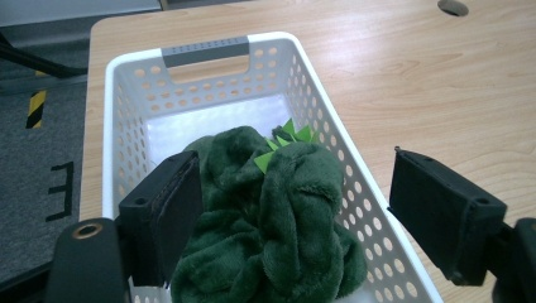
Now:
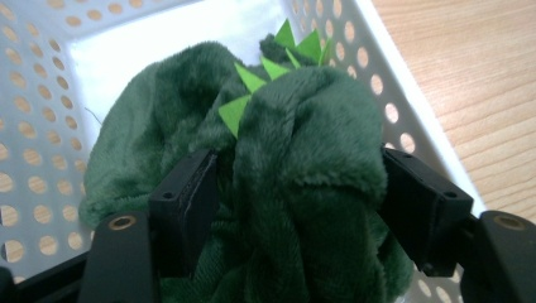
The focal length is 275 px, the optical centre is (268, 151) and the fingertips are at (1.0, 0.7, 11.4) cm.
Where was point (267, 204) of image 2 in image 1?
[280, 202]
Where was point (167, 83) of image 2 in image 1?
[220, 146]
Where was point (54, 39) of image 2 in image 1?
[141, 117]
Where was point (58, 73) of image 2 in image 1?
[141, 137]
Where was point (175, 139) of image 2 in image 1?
[222, 177]
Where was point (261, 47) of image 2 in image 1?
[272, 132]
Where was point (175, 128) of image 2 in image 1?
[221, 171]
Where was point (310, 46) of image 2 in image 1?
[304, 134]
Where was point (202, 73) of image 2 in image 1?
[243, 142]
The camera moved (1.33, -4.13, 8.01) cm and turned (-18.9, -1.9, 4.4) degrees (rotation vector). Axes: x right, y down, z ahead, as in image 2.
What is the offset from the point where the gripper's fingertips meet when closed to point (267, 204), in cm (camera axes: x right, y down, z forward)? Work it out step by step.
In image 1: (280, 202)
Lens distortion: small
Corrected for the turn = (280, 202) rotated by (18.9, 1.9, -4.4) degrees = (289, 109)
Disparity in y = 109 − 204 = -95 px
Pixels from centre = 109 − 151 = -42 px
Depth = (focal length × move down − pixels from centre × move ahead) ÷ disparity = (275 × (-4.13) − (-42) × 8.01) ÷ (-95) = (-1135.75 − (-336.42)) ÷ (-95) = -799.33 ÷ (-95) = 8.4 cm
Right of the camera = (x − centre x) × depth ÷ focal length = (267 − 268) × 8.4 ÷ 275 = 0.0 cm
Down from the camera = (y − centre y) × depth ÷ focal length = (204 − 151) × 8.4 ÷ 275 = 1.6 cm
Offset = (right, down, depth) − fingertips = (0.0, 1.6, 8.4) − (1.0, 0.7, 11.4) = (-1.0, 0.9, -3.0) cm
Between the fingers? maybe
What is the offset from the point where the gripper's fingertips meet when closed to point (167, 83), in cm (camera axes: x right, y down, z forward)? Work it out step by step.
In image 1: (220, 146)
Lens distortion: small
Corrected for the turn = (220, 146) rotated by (18.9, 1.9, -4.4) degrees = (223, 55)
Disparity in x = 223 − 167 = 56 px
Pixels from centre = 223 − 268 = -45 px
Depth = (focal length × move right − pixels from centre × move ahead) ÷ disparity = (275 × 1.33 − (-45) × 8.01) ÷ 56 = (365.75 − (-360.45)) ÷ 56 = 726.2 ÷ 56 = 13.0 cm
Right of the camera = (x − centre x) × depth ÷ focal length = (167 − 268) × 13.0 ÷ 275 = -4.8 cm
Down from the camera = (y − centre y) × depth ÷ focal length = (83 − 151) × 13.0 ÷ 275 = -3.2 cm
Offset = (right, down, depth) − fingertips = (-4.8, -3.2, 13.0) − (1.0, 0.7, 11.4) = (-5.8, -3.9, 1.6) cm
Between the fingers? no
